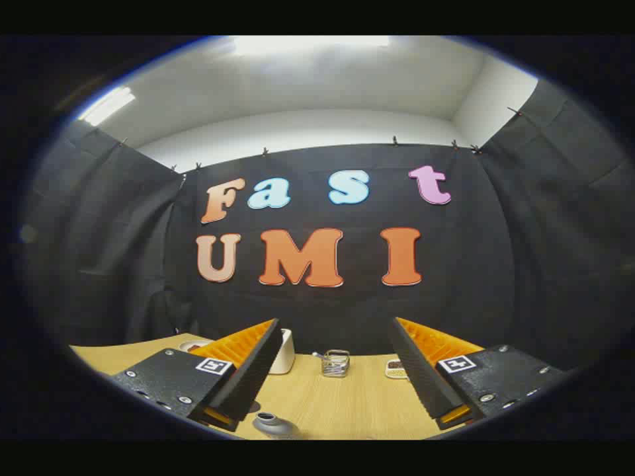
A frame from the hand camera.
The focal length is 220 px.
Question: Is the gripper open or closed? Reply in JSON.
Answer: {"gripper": "open"}

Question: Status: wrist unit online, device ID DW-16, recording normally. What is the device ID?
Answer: The device ID is DW-16.

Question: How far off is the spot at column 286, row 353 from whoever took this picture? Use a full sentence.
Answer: In this image, the depth of the spot at column 286, row 353 is roughly 67.4 cm.

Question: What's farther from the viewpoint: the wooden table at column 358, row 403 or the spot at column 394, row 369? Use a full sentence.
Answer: Of the wooden table at column 358, row 403 and the spot at column 394, row 369, the one farther from the camera is the spot at column 394, row 369.

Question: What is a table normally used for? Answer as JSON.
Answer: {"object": "table", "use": "putting things on"}

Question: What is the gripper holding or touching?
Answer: Nothing.

